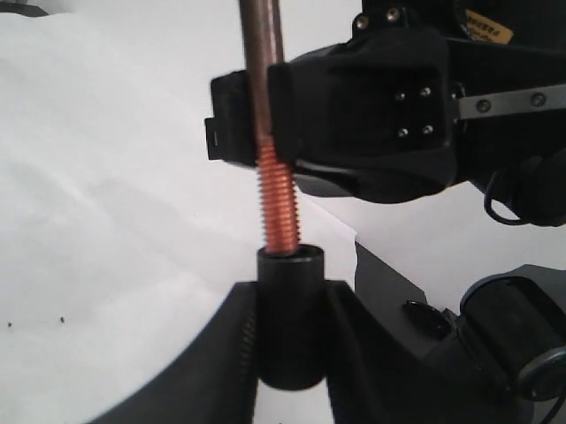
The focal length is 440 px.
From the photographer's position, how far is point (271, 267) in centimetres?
10.3

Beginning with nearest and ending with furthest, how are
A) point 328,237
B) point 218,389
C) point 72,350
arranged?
point 218,389 → point 72,350 → point 328,237

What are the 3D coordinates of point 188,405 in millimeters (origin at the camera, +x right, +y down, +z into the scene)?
(-14, 31, 64)

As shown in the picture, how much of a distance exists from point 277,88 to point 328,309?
0.05 meters

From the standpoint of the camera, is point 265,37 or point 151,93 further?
point 151,93

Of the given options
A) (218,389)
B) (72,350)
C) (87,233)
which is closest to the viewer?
(218,389)

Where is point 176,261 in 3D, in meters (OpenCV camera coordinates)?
(-0.096, 0.061, 0.391)

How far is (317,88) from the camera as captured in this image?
0.11 m

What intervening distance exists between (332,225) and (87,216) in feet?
1.30

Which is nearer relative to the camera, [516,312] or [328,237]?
[516,312]

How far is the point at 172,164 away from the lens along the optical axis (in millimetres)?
525

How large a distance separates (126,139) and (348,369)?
1.563 ft

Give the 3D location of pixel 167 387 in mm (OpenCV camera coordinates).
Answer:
(-18, 31, 70)

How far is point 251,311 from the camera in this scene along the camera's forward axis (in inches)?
3.87

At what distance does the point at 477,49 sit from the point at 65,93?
0.48 meters

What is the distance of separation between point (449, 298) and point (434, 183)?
0.65 m

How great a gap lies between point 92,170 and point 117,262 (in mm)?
120

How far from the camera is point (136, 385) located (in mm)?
271

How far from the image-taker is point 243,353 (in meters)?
0.09

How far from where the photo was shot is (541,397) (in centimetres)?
37.1

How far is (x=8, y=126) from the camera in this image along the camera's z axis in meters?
0.39

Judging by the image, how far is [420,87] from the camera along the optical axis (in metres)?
0.12

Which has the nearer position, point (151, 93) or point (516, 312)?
point (516, 312)
